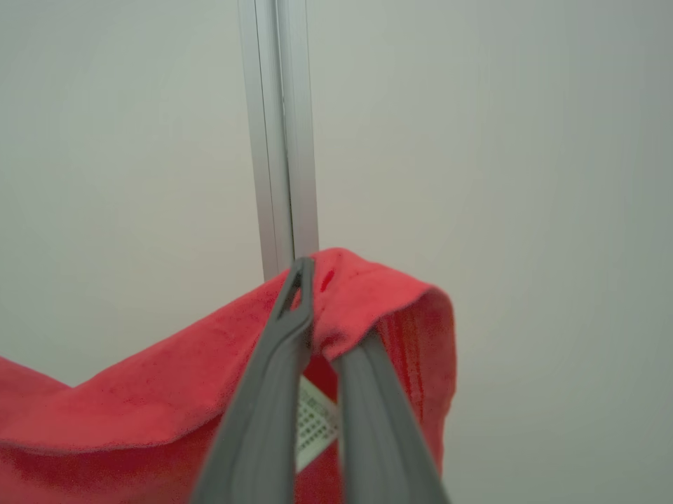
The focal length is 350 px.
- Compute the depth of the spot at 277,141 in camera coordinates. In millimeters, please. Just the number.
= 378
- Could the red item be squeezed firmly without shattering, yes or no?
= Yes
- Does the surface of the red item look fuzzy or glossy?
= Fuzzy
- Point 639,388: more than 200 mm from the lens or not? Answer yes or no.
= yes
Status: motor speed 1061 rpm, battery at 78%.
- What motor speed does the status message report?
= The motor speed is 1061 rpm.
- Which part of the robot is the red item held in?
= Gripper
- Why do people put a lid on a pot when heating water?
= A lid keeps heat in so the water boils sooner.
